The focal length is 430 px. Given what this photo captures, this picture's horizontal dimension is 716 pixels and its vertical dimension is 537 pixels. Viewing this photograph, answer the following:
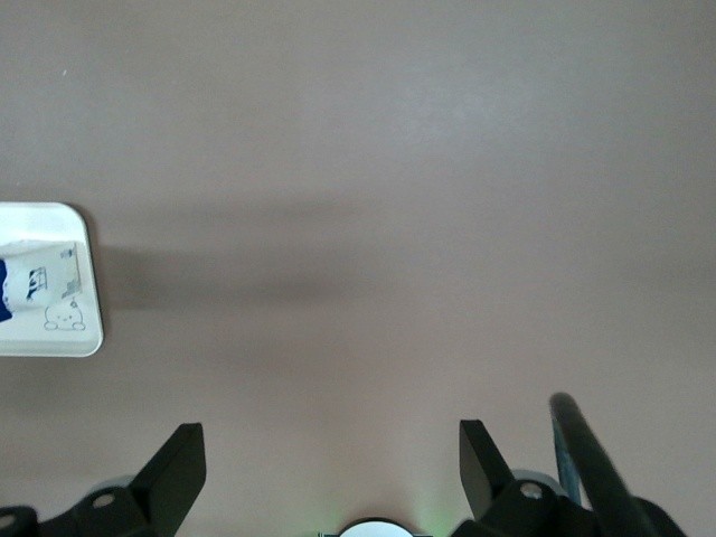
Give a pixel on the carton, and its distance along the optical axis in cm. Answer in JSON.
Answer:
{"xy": [33, 285], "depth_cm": 51.4}

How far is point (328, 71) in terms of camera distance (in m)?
0.515

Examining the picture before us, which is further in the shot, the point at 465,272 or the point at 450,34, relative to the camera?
the point at 465,272

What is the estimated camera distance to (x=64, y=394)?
0.651 metres

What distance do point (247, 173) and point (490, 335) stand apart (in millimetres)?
391

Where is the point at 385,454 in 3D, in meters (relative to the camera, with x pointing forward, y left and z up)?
(0.660, -0.038, -0.282)

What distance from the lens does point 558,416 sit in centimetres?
14.3

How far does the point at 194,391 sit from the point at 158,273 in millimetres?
184

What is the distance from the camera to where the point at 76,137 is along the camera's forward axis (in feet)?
1.792

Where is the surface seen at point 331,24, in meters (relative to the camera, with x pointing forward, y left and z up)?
(0.502, 0.034, 0.287)

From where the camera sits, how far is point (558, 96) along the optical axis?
51.5 cm

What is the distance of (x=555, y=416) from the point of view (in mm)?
144

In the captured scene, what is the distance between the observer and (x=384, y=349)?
0.612 metres

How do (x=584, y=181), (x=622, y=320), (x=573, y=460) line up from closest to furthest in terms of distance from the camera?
(x=573, y=460) < (x=584, y=181) < (x=622, y=320)

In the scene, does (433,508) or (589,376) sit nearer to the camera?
(589,376)

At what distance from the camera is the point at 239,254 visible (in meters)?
0.581

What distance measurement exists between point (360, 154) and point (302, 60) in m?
0.129

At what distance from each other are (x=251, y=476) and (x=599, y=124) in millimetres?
700
